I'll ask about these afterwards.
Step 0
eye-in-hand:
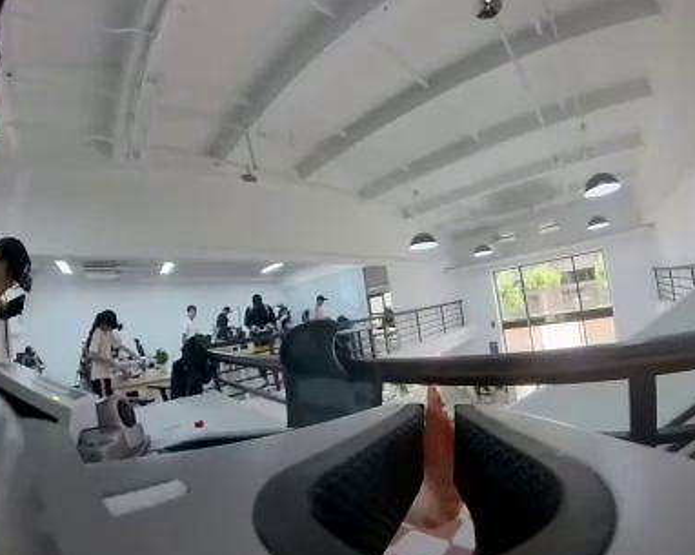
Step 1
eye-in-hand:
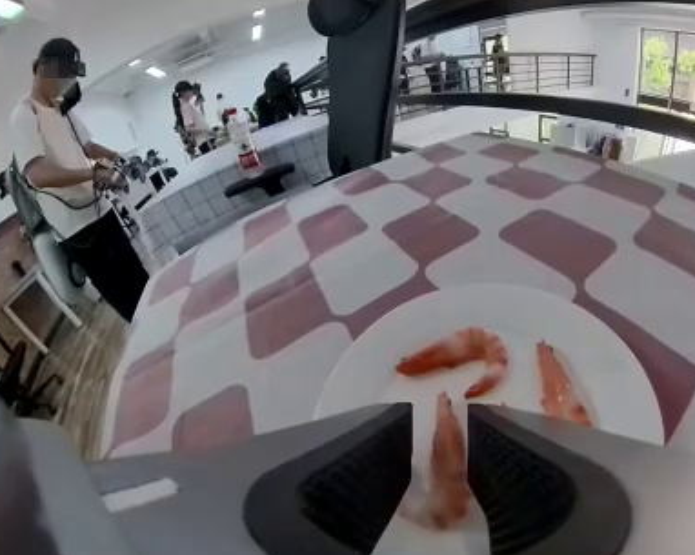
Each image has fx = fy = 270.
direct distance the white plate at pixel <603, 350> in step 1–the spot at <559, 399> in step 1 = 0.1 ft
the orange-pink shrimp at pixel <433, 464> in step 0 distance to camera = 0.3 ft
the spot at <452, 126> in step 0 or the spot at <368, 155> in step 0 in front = the spot at <452, 126> in step 0
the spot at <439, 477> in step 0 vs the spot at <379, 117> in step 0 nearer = the spot at <439, 477> in step 0
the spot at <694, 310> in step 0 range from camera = 2.6 ft
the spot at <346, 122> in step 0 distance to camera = 11.8 ft
